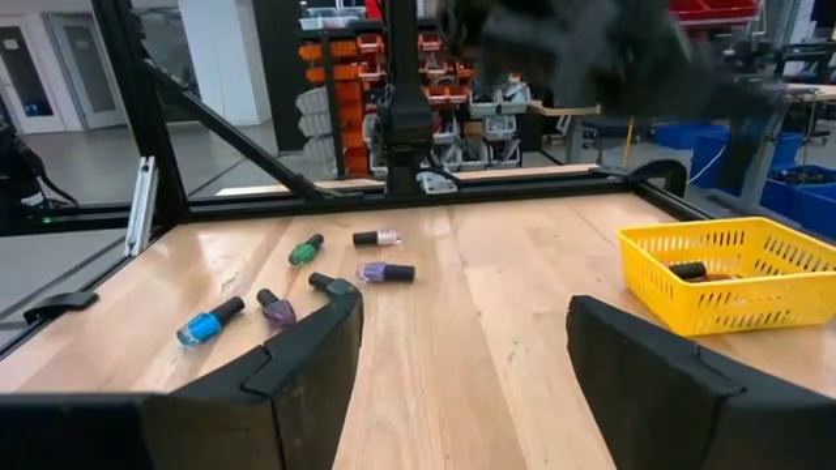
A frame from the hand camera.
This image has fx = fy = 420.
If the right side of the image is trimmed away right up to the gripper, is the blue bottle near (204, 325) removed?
no

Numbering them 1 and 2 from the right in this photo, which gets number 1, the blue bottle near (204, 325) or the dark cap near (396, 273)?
the dark cap

